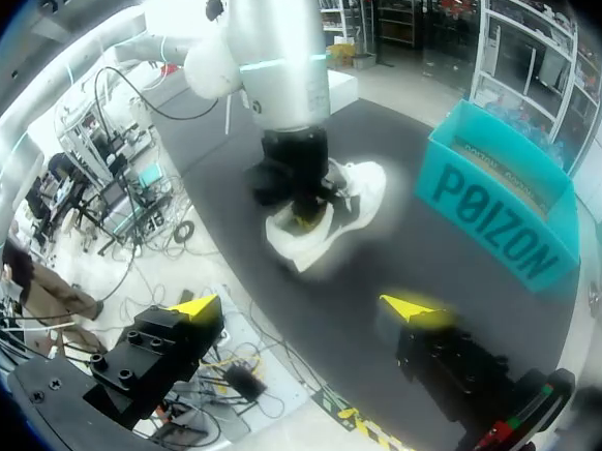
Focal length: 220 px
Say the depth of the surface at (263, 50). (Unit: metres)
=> 0.151 m
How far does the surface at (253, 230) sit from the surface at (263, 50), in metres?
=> 0.370 m
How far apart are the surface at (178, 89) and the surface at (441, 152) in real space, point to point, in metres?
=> 2.062 m
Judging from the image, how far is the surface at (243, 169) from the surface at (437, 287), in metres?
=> 0.556 m
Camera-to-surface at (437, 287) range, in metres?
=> 0.333 m
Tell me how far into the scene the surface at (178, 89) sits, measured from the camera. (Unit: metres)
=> 1.444 m
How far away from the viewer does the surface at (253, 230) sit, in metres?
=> 0.472 m
